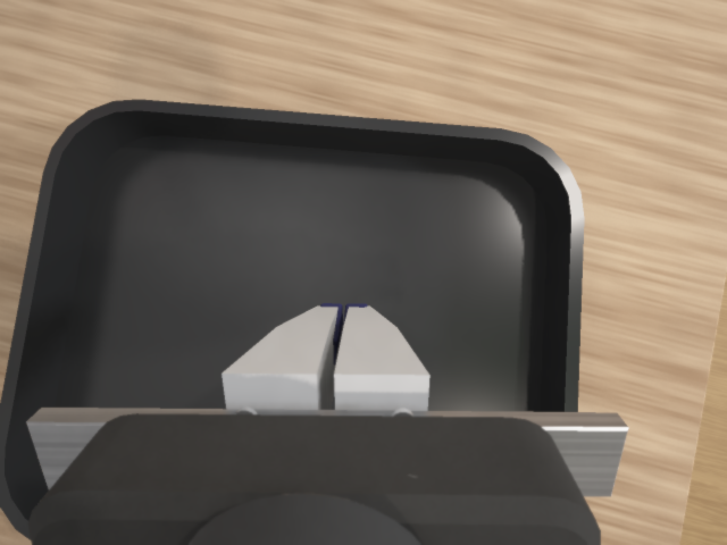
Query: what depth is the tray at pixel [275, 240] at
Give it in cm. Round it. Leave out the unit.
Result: 25
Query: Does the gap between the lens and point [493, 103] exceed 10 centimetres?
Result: yes
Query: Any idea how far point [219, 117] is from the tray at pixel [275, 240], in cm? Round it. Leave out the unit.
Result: 7
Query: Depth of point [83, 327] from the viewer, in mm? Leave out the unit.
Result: 245
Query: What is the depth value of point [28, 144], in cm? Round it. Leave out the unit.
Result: 26
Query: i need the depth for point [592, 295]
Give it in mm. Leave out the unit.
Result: 246
